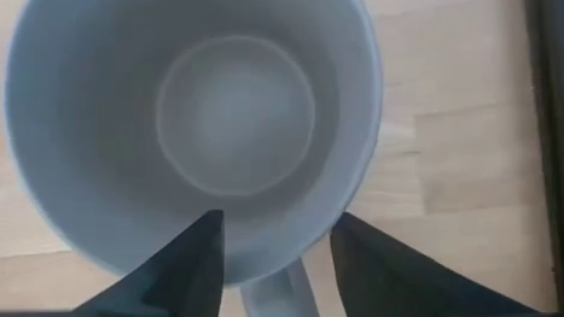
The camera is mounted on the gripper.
Q1. How much is the distance from the point at column 221, row 176 to the grey mug at column 196, row 116? Tell me briefly.
A1. Approximately 1.1 in.

Q2. does the camera sit more than 10 in from the grey mug at column 196, row 116
Yes or no?
A2. No.

Q3. How far off is the point at column 528, row 21 from whoever took this picture? Answer in a sentence.
A3. The depth is 7.0 in.

Q4. How far from the camera would you say the point at column 489, row 176 is? Answer in a sentence.
A4. Its depth is about 7.1 in.

Q5. Camera distance of the point at column 474, row 186? Tell me briefly.
A5. Depth: 7.1 in.

